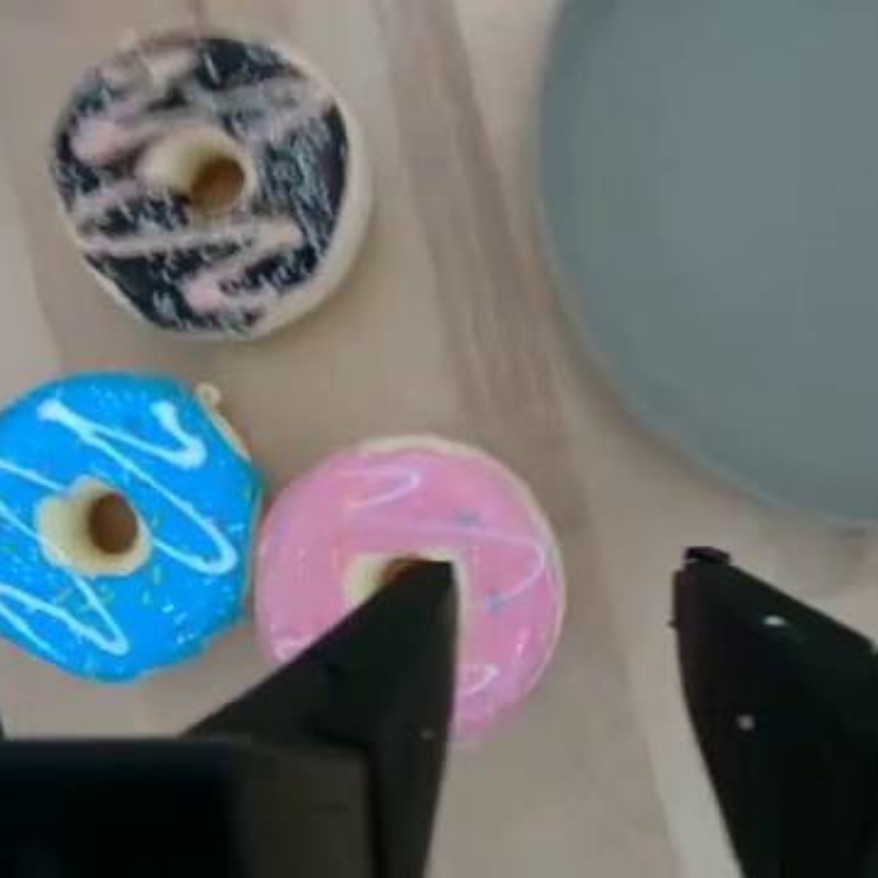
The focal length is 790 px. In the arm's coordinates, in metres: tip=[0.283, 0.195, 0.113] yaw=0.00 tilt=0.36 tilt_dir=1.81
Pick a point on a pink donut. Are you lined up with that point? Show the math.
Pink donut: at (491, 537)
Where the gripper would land: (563, 505)
Error right in the picture ≈ -0.017 m
Error up in the picture ≈ -0.005 m
Picture right, in the arm's axes = (cos(yaw), sin(yaw)) = (cos(0.00), sin(0.00)) = (1.000, 0.000)
Picture up, in the arm's axes = (-sin(yaw), cos(yaw)) = (0.000, 1.000)
Move = error right × picture right + error up × picture up = -0.017 × (1.000, 0.000) + (-0.005) × (0.000, 1.000) = (-0.017, -0.005) m
New position = tip + move = (0.283, 0.195) + (-0.017, -0.005) = (0.266, 0.190) m
Distance to move = √((-0.017)² + (-0.005)²) = 0.018 m
Lined up (within 0.02 m)? 0.018 < 0.02, so yes
